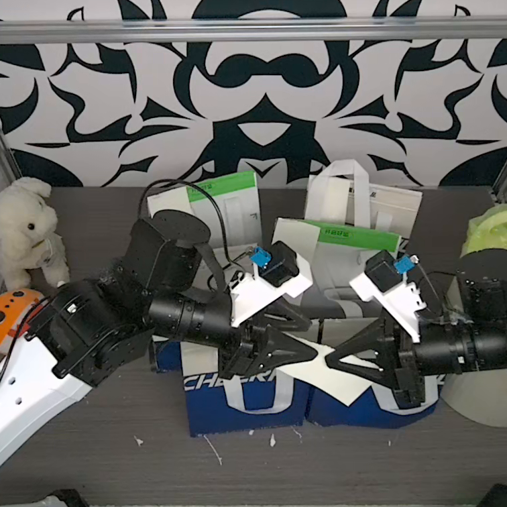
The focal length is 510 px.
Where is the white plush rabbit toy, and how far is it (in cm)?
(26, 222), 92.9 cm
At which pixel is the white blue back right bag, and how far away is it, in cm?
(339, 192), 89.4 cm
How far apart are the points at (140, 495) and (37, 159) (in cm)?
80.2
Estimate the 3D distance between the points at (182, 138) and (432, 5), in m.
0.579
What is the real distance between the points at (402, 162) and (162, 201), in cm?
65.9
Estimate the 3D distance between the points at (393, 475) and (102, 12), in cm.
96.7
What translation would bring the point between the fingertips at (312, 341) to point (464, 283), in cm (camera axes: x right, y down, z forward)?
13.0, -7.1, -9.0
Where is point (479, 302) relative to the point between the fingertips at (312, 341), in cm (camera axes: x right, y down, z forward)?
14.1, -5.4, -9.4
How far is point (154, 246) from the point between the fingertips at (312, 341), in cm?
22.5
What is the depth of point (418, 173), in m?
1.266
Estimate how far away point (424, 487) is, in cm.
82.2
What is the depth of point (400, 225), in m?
0.896
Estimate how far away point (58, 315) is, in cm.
43.9
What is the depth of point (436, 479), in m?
0.824
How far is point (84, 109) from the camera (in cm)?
111.8
